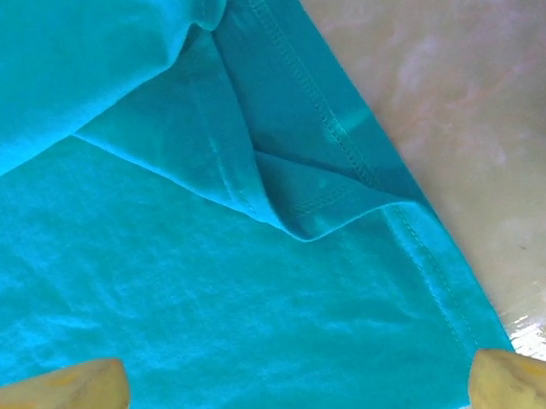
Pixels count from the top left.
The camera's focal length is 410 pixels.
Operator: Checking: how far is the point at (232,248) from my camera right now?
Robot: 0.172m.
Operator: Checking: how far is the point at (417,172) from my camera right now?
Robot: 0.156m.
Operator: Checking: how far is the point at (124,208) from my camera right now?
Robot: 0.183m.
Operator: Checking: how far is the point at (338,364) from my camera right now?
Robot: 0.161m.
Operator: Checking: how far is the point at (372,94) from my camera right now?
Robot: 0.159m.
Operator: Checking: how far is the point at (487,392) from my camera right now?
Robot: 0.083m.
